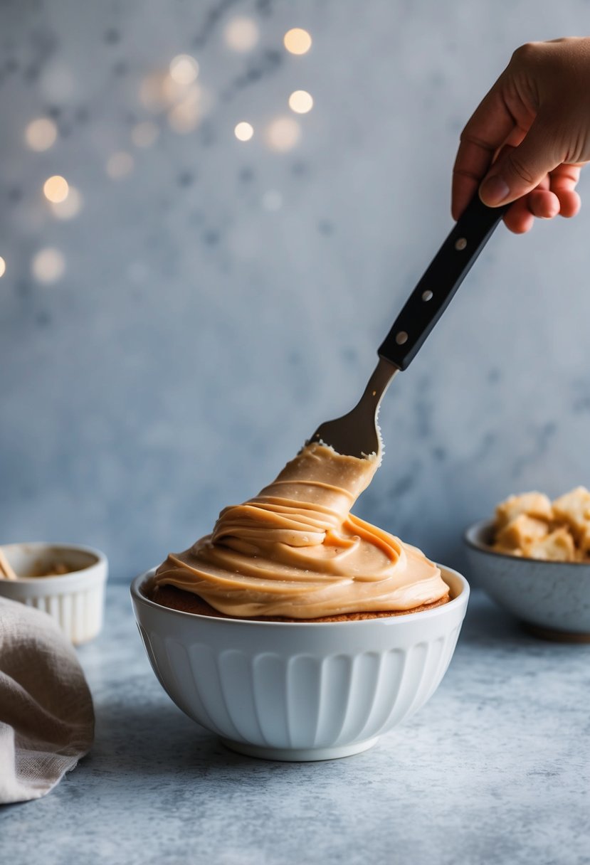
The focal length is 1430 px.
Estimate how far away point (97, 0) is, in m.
0.949
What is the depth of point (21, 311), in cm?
98.0
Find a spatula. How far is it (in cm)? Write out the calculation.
Pixel: (412, 328)
Opposite edges: (339, 452), (485, 206)
Size in pixels = √((485 - 339)² + (452 - 206)²) = 286 px
Physical size ≈ 14.6 cm
Distance from the camera = focal length · physical size / size in pixels = 1430 · 14.6 / 286 = 73.0 cm
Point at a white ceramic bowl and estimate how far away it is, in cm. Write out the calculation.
Pixel: (300, 672)
Opposite edges: (157, 675), (445, 669)
Size in pixels = √((445 - 157)² + (675 - 669)²) = 288 px
Physical size ≈ 13.2 cm
Distance from the camera = focal length · physical size / size in pixels = 1430 · 13.2 / 288 = 65.5 cm
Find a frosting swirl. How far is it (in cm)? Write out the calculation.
Pixel: (304, 549)
Opposite edges: (169, 555), (432, 563)
Size in pixels = √((432 - 169)² + (563 - 555)²) = 263 px
Physical size ≈ 12.4 cm
Distance from the camera = focal length · physical size / size in pixels = 1430 · 12.4 / 263 = 67.4 cm
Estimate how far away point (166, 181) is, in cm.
96.8
